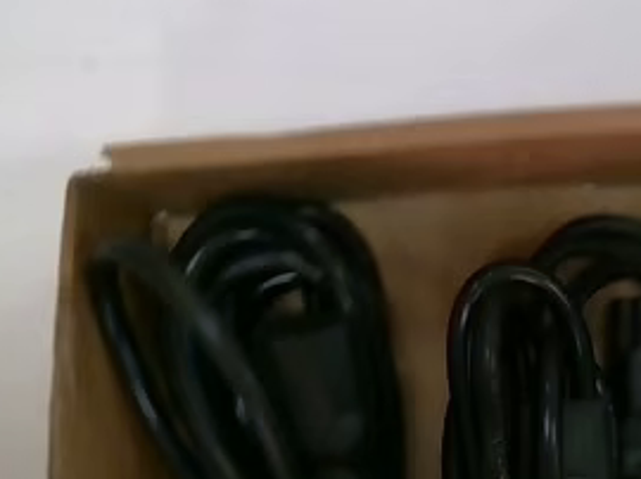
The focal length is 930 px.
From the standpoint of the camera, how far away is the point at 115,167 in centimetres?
22.5

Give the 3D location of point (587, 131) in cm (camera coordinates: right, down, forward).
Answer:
(6.3, -2.6, 21.3)

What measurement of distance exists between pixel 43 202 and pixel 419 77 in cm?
11.0

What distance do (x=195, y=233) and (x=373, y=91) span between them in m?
0.072

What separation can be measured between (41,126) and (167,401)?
98 millimetres

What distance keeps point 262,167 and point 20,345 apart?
92 mm

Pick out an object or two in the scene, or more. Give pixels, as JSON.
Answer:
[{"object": "cords", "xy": [288, 382]}]

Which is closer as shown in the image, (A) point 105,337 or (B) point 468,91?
(A) point 105,337

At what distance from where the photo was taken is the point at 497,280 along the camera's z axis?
210 mm

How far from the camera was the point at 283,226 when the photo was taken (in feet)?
0.751

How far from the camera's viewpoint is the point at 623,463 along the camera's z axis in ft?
0.704

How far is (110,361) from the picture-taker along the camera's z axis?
22.5 cm

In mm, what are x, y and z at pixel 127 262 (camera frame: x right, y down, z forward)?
(-42, 5, 218)

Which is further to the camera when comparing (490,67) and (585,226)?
(490,67)

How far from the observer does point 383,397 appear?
228mm

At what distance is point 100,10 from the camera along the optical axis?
0.921ft

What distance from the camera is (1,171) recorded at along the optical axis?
0.910 ft
